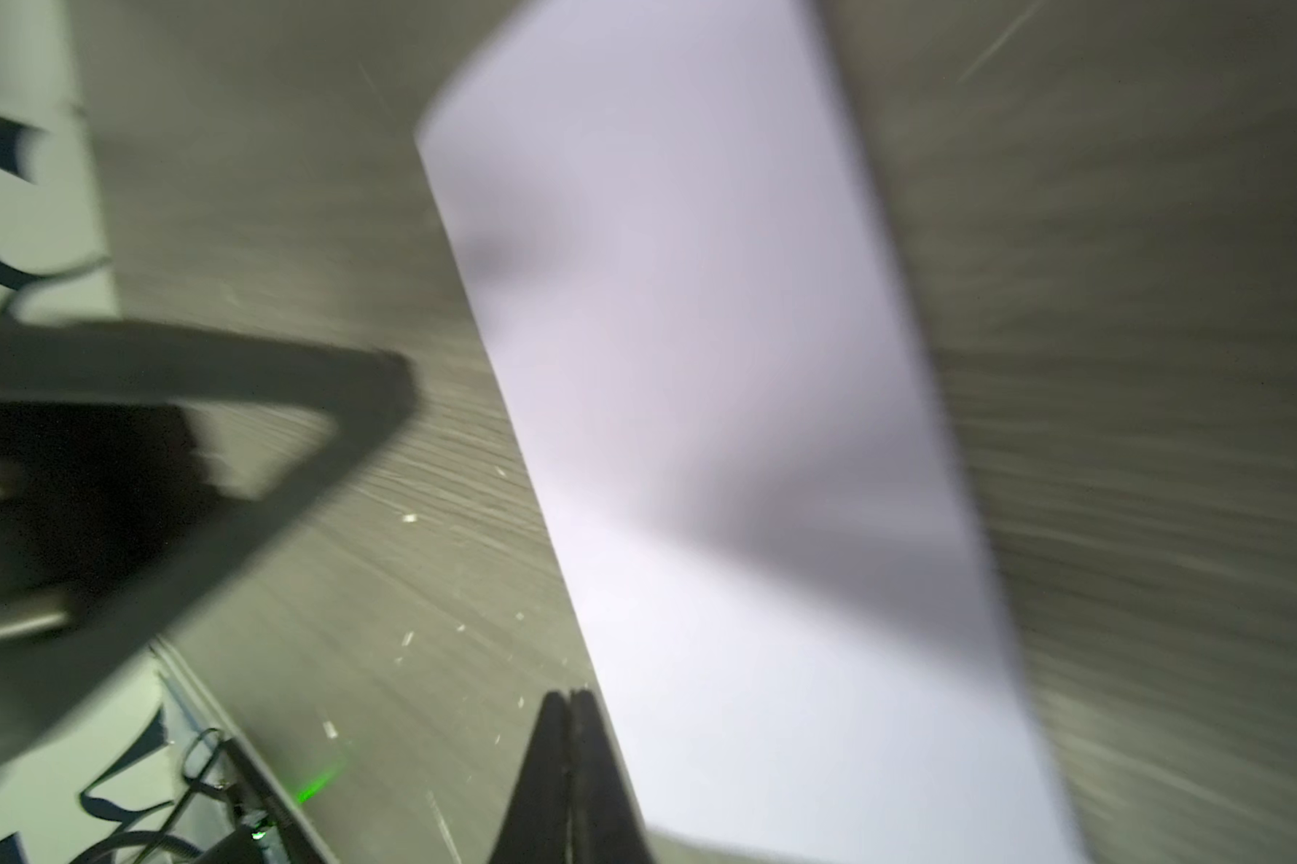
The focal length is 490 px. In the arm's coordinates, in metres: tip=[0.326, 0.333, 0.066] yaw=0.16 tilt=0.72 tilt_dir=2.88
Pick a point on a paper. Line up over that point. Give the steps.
Paper: pixel (701, 371)
Going straight down, the gripper lands at: (686, 602)
Gap right in the picture ≈ 0.002 m
Gap up in the picture ≈ 0.058 m
Picture right, in the arm's axes = (cos(yaw), sin(yaw)) = (cos(0.16), sin(0.16)) = (0.987, 0.159)
Picture up, in the arm's axes = (-sin(yaw), cos(yaw)) = (-0.159, 0.987)
Move = gap right × picture right + gap up × picture up = 0.002 × (0.987, 0.159) + 0.058 × (-0.159, 0.987) = (-0.007, 0.058) m
Target = tip + move = (0.326, 0.333) + (-0.007, 0.058) = (0.319, 0.391) m
Distance to move = √((-0.007)² + 0.058²) = 0.058 m
Lined up before moving (within 0.02 m)? 0.058 ≥ 0.02, so no
